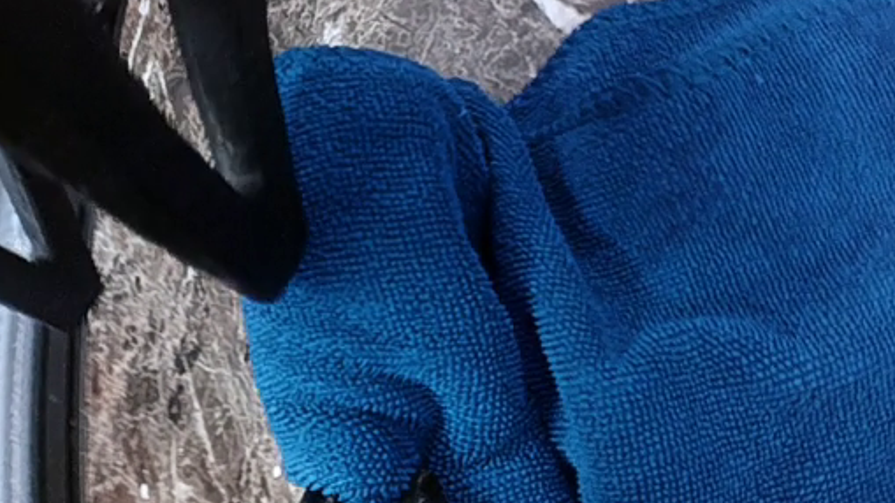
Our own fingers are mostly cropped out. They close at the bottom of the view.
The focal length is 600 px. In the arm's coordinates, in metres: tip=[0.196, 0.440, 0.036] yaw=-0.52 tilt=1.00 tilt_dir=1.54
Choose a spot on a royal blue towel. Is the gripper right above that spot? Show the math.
Royal blue towel: pixel (669, 298)
Where the gripper would land: (372, 499)
Error right in the picture ≈ 0.049 m
Error up in the picture ≈ 0.031 m
Picture right, in the arm's axes = (cos(yaw), sin(yaw)) = (cos(-0.52), sin(-0.52)) = (0.868, -0.497)
Picture up, in the arm's axes = (-sin(yaw), cos(yaw)) = (0.497, 0.868)
Move = error right × picture right + error up × picture up = 0.049 × (0.868, -0.497) + 0.031 × (0.497, 0.868) = (0.058, 0.003) m
Goal = tip + move = (0.196, 0.440) + (0.058, 0.003) = (0.254, 0.443) m
Distance to move = √(0.058² + 0.003²) = 0.058 m
Lined up (within 0.02 m)? 0.058 ≥ 0.02, so no
